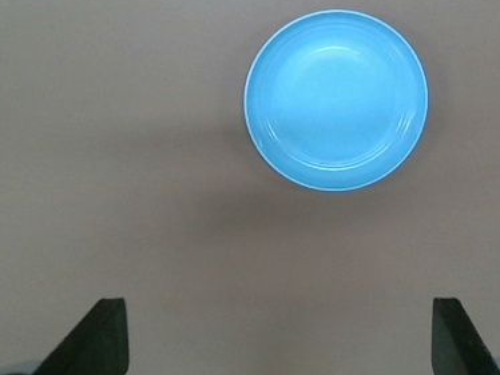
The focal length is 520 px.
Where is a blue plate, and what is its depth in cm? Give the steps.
Pixel: (334, 88)
Edge pixels: (245, 100), (427, 100)
Size in pixels = 427 - 245 = 182 px
Real size: about 19.5 cm
Depth = focal length * real size / size in pixels = 520 * 19.5 / 182 = 55.7 cm
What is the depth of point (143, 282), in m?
0.61
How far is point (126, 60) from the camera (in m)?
0.56
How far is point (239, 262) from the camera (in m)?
0.61
